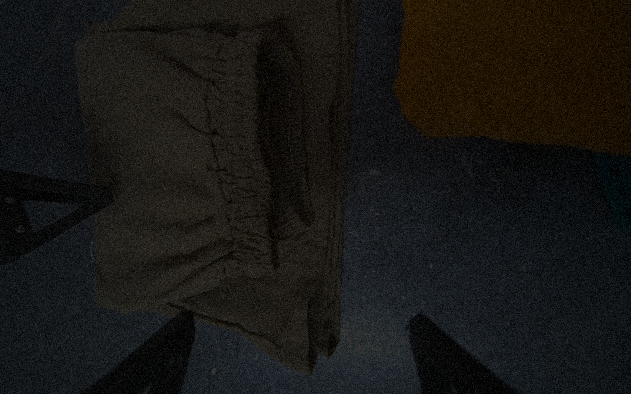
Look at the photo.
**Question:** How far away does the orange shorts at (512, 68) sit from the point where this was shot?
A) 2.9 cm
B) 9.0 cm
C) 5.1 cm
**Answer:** B

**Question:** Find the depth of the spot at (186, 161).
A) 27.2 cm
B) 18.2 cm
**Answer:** B

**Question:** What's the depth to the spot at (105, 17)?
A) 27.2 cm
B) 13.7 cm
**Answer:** A

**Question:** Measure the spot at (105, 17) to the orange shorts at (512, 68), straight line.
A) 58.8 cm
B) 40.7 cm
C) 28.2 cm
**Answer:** B

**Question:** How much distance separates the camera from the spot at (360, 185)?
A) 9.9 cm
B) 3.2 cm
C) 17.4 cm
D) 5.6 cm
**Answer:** C

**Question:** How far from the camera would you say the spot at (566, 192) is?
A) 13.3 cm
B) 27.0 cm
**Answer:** A

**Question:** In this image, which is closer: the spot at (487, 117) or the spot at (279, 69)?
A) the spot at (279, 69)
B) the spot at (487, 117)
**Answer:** B

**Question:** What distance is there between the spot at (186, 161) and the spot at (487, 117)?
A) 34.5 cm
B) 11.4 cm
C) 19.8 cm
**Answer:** C

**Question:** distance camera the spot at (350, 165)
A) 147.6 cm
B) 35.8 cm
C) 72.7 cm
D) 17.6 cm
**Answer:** D

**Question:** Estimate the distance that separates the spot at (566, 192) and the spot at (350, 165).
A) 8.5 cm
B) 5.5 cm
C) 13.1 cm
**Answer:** C

